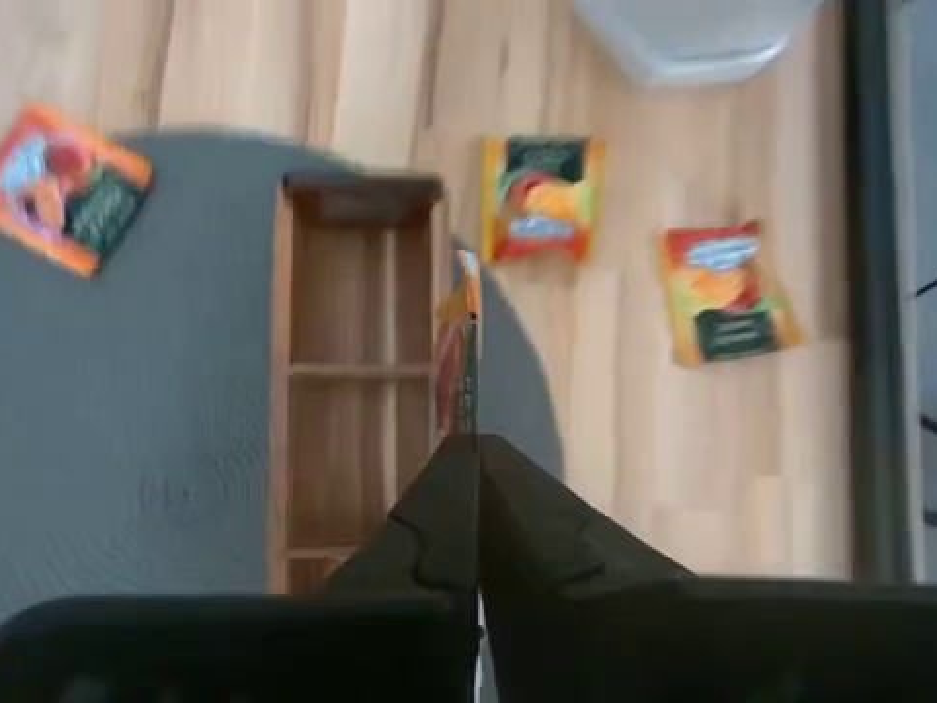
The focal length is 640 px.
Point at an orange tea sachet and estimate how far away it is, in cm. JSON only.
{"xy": [733, 315], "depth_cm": 33.9}
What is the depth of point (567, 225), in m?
0.330
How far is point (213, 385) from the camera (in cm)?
31.5
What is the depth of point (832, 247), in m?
0.356
